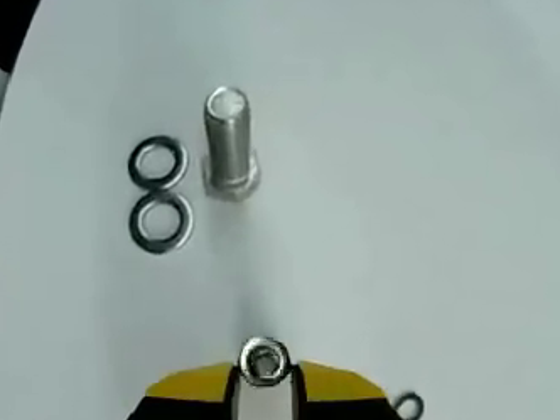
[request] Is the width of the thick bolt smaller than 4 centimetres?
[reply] Yes.
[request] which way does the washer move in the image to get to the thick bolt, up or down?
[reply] up
